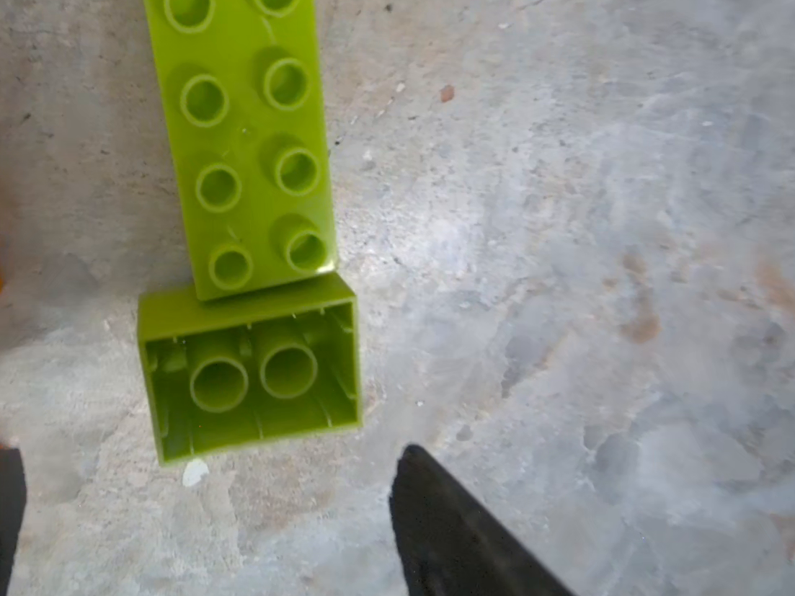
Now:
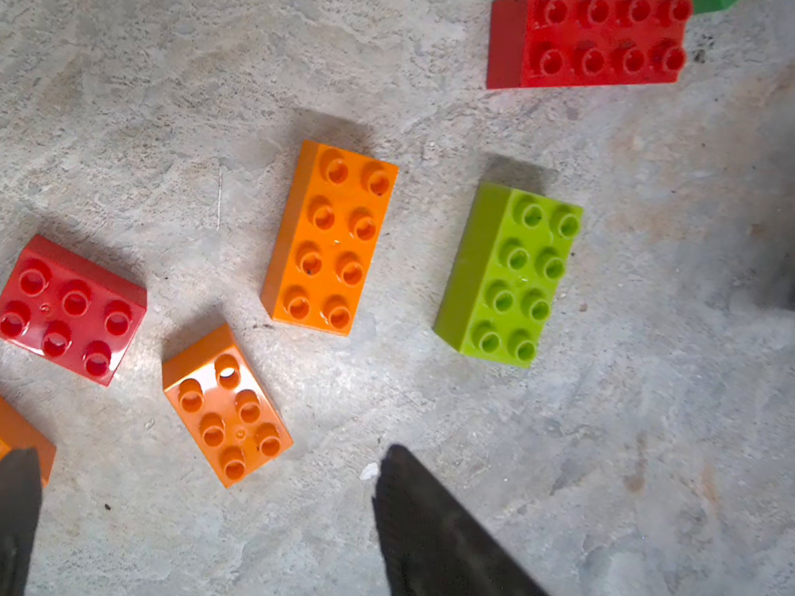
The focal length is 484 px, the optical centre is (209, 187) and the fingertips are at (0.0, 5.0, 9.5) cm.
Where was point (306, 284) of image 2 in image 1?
out of view
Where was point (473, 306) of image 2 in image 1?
[181, 209]
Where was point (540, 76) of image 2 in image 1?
out of view
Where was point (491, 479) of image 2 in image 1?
[397, 412]
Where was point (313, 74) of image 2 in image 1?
out of view
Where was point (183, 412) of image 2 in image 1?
out of view
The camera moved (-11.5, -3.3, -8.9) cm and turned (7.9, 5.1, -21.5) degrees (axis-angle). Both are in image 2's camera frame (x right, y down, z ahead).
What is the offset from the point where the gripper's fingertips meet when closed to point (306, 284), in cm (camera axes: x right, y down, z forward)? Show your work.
Match in image 1: out of view, so can't triangulate
Depth ~ 17.4 cm
Right of the camera ~ 3.5 cm
Down from the camera ~ 3.3 cm
From the fingertips = (right, down, depth) - fingertips = (3.5, 3.3, 17.4) - (0.0, 5.0, 9.5) = (3.5, -1.7, 7.9) cm
Between the fingers? no
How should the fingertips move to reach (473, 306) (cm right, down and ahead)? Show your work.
Match in image 1: (181, 209)
Lens distortion: small
Without the rotation = (181, 209) rotated by (-7.9, -5.1, 21.5) degrees = (119, 255)
Parallax in x = 119 - 473 = -354 px
Pixels from centre = 119 - 209 = -90 px
Depth = (focal length * move right - pixels from centre * move ahead) / parallax = (484 * (-11.5) - (-90) * (-8.9)) / (-354) = (-5566 - 801) / (-354) = -6367 / (-354) = 18.0 cm
Right of the camera ~ 9.9 cm
Down from the camera ~ 4.1 cm
From the fingertips = (right, down, depth) - fingertips = (9.9, 4.1, 18.0) - (0.0, 5.0, 9.5) = (9.9, -0.9, 8.5) cm
Between the fingers? no
